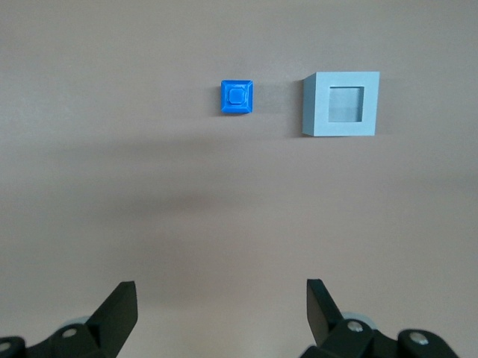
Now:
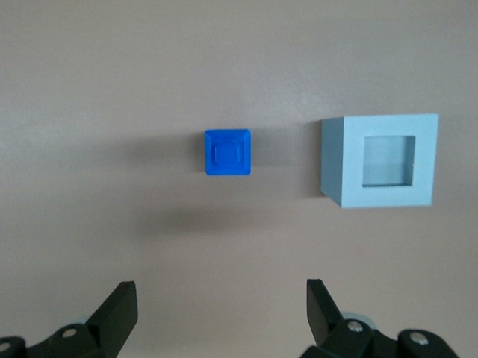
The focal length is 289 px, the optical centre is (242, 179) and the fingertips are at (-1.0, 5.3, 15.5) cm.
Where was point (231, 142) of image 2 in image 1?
[240, 88]
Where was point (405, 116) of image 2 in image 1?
[357, 73]
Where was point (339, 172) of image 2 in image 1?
[313, 112]
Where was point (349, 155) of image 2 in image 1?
[319, 99]
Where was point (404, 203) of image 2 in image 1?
[356, 134]
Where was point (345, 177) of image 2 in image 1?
[316, 114]
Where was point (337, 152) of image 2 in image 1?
[312, 98]
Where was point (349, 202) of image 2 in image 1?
[319, 132]
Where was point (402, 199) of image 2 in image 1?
[355, 131]
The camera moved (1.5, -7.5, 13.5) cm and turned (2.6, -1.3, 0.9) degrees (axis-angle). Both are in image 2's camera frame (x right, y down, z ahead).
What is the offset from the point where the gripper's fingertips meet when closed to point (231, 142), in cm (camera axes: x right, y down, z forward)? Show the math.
In image 1: (240, 88)
Lens distortion: small
Corrected for the turn = (240, 88) rotated by (-2.6, 1.3, -0.9) degrees = (245, 102)
Shift in y = 102 - 142 = -40 px
Pixels from centre = 102 - 179 = -77 px
Depth = (focal length × move down - pixels from centre × move ahead) / shift = (289 × (-7.5) - (-77) × 13.5) / (-40) = (-2167.5 - (-1039.5)) / (-40) = -1128 / (-40) = 28.2 cm
Right of the camera = (x - centre x) × depth / focal length = (231 - 242) × 28.2 / 289 = -1.1 cm
Down from the camera = (y - centre y) × depth / focal length = (142 - 179) × 28.2 / 289 = -3.6 cm
From the fingertips = (right, down, depth) - fingertips = (-1.1, -3.6, 28.2) - (-1.0, 5.3, 15.5) = (-0.1, -8.9, 12.7) cm
Between the fingers? no
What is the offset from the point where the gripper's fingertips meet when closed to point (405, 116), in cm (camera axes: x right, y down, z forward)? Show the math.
In image 1: (357, 73)
Lens distortion: small
Corrected for the turn = (357, 73) rotated by (-2.6, 1.3, -0.9) degrees = (361, 85)
Shift in x = 361 - 405 = -44 px
Pixels from centre = 361 - 242 = 119 px
Depth = (focal length × move right - pixels from centre × move ahead) / shift = (289 × 1.5 - 119 × 13.5) / (-44) = (433.5 - 1606.5) / (-44) = -1173 / (-44) = 26.7 cm
Right of the camera ≈ 15.2 cm
Down from the camera ≈ -5.9 cm
From the fingertips = (right, down, depth) - fingertips = (15.2, -5.9, 26.7) - (-1.0, 5.3, 15.5) = (16.2, -11.2, 11.2) cm
Between the fingers? no
